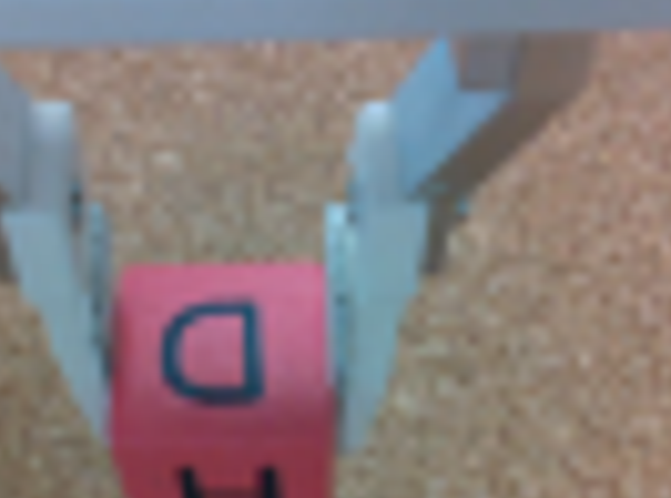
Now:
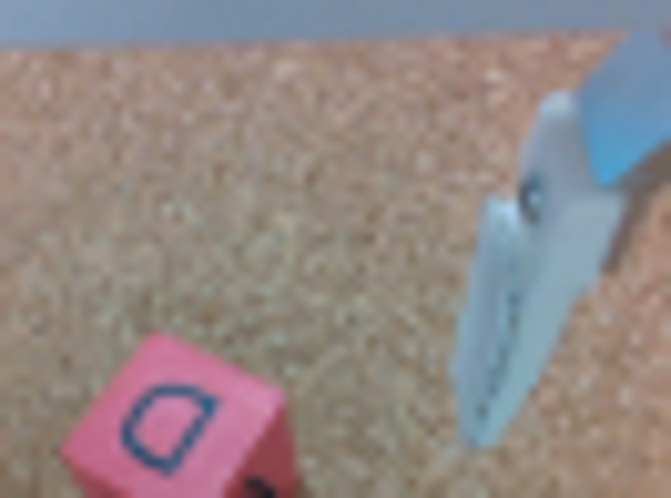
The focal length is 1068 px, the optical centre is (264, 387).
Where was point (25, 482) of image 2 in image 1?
hidden
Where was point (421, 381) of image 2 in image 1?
[575, 429]
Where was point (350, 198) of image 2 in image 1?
[547, 218]
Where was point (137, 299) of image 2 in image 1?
hidden
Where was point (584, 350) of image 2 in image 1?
out of view
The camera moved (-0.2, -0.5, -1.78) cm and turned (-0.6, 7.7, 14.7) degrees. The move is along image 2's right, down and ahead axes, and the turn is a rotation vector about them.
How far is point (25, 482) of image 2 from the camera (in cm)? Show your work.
Same point in image 1: hidden, so can't triangulate
Depth ~ 25.3 cm
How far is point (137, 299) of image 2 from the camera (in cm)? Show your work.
Same point in image 1: hidden, so can't triangulate
Depth ~ 27.7 cm
